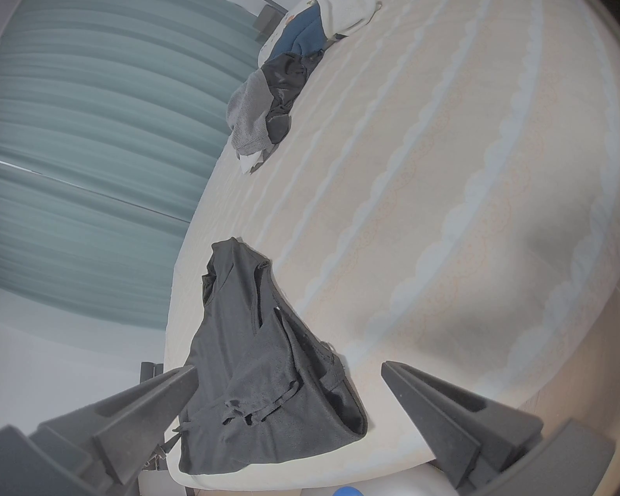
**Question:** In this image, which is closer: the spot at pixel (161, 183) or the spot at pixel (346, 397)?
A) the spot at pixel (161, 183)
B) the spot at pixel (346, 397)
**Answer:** B)

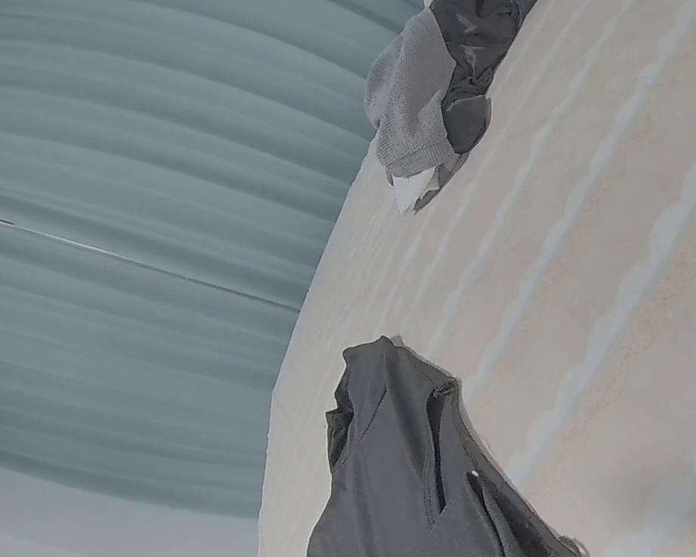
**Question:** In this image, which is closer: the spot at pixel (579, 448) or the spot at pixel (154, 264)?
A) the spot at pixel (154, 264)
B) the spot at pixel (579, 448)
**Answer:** B)

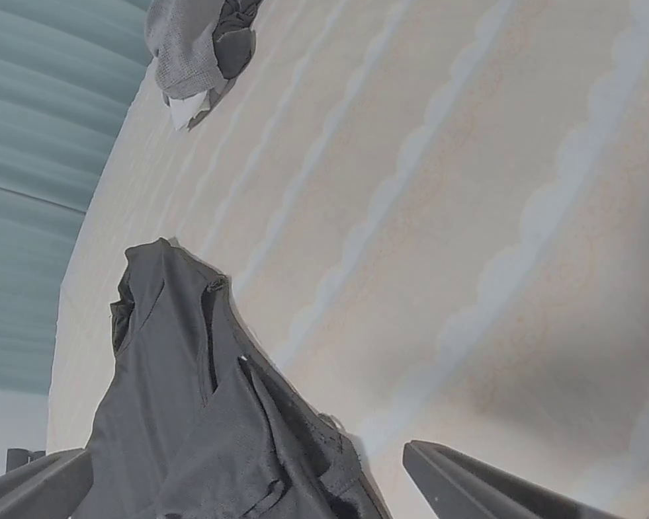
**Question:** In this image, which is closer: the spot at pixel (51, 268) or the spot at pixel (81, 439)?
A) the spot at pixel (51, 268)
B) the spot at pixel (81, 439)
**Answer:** B)

